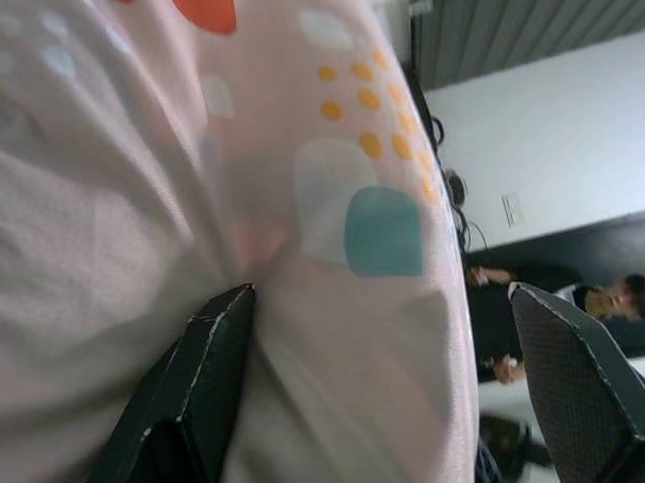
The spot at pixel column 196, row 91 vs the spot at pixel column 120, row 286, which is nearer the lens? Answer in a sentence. Between the spot at pixel column 196, row 91 and the spot at pixel column 120, row 286, the one more in the foreground is the spot at pixel column 120, row 286.
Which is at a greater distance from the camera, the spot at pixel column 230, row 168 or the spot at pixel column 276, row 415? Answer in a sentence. When the spot at pixel column 230, row 168 and the spot at pixel column 276, row 415 are compared by camera distance, the farther is the spot at pixel column 230, row 168.
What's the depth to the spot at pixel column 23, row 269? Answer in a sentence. The estimated depth of the spot at pixel column 23, row 269 from the camera is 7.6 cm.
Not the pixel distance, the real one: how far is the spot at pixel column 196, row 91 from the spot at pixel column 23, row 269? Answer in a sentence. The direct distance between the spot at pixel column 196, row 91 and the spot at pixel column 23, row 269 works out to 6.2 cm.
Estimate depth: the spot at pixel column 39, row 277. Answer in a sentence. The range from the camera to the spot at pixel column 39, row 277 is 7.7 cm.
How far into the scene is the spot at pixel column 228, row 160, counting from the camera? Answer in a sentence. From where the picture was taken, the spot at pixel column 228, row 160 is about 11.3 cm away.
